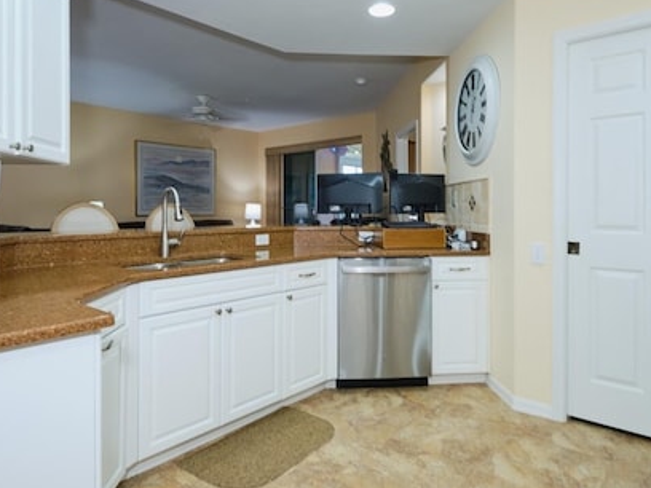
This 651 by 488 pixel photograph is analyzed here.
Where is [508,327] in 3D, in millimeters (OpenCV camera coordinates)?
(1082, 487, 2498)

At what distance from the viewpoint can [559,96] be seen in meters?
2.16

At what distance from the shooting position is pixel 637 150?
6.53ft

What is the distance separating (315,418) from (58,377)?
4.95 ft

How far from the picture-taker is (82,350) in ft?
3.93

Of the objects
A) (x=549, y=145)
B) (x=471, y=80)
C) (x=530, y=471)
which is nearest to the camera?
(x=530, y=471)

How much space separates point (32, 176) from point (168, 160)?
5.74 ft

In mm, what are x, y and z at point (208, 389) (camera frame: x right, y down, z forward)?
(-548, 683, 2107)

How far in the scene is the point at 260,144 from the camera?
7.61 meters

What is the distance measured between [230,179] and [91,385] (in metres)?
6.45

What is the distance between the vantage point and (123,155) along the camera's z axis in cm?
631

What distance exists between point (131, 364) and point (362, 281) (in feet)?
4.45

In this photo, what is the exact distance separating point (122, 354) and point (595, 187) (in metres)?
2.34

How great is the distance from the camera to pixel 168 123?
6.73 metres

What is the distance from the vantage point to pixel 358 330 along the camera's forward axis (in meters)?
2.70

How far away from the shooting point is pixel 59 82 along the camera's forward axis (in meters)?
1.75

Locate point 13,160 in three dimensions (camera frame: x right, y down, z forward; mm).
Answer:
(-1233, -339, 1750)

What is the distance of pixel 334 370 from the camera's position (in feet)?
8.93

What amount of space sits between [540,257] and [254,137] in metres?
6.17

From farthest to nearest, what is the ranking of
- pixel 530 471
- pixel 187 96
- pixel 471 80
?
1. pixel 187 96
2. pixel 471 80
3. pixel 530 471

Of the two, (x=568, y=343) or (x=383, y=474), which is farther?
(x=568, y=343)

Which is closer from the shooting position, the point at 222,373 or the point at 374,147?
the point at 222,373
